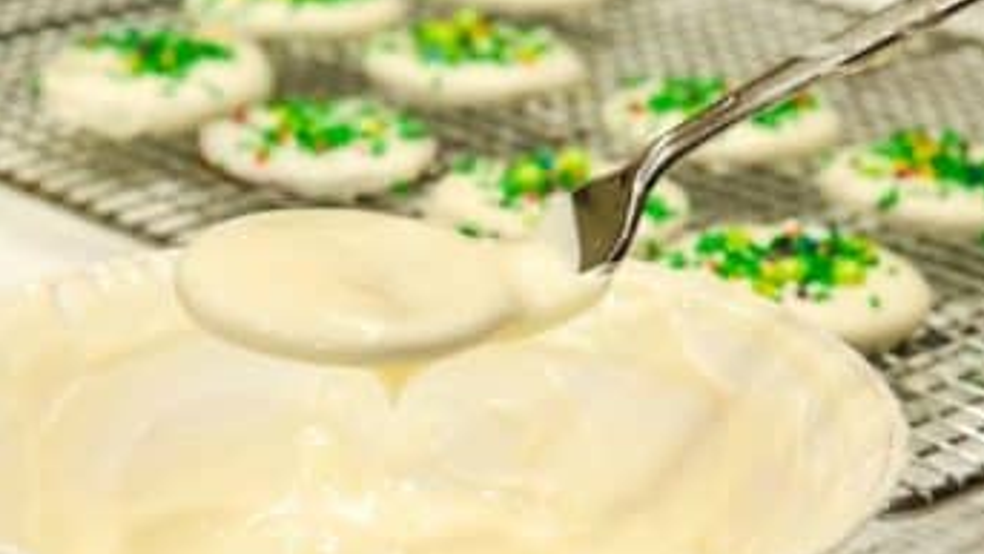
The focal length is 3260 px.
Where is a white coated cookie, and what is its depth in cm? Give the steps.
Location: (816, 277)
Edge pixels: (681, 239), (928, 311)
Size in the image = √((928 − 681)² + (311 − 239)²) = 257 px
Physical size ≈ 5.1 cm
Depth = focal length × physical size ÷ size in the image = 3260 × 5.1 ÷ 257 = 64.7 cm
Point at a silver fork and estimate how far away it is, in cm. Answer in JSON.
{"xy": [781, 84], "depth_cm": 51.9}
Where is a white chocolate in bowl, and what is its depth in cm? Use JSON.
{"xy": [423, 472], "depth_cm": 54.8}
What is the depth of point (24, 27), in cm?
83.1
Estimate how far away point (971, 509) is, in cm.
57.9
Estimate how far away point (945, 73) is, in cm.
81.8
